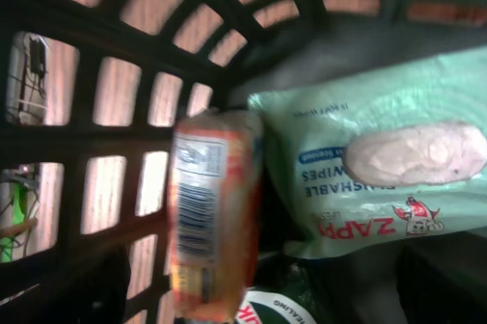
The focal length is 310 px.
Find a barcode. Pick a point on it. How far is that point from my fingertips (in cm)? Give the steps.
Where the fingertips would meet: pixel (256, 261), depth ~ 9.5 cm
Barcode: pixel (196, 198), depth ~ 10.5 cm
Ahead = object depth - fingertip depth = 10.5 - 9.5 = 1.0 cm
Right of the fingertips ~ -2.0 cm
Down from the fingertips ~ -1.8 cm
Distance = sqrt(ahead**2 + right**2 + down**2) = sqrt(1.0**2 + (-2.0)**2 + (-1.8)**2) = 2.9 cm
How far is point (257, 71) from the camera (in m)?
0.148
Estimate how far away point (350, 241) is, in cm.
11.6
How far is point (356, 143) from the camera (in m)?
0.115
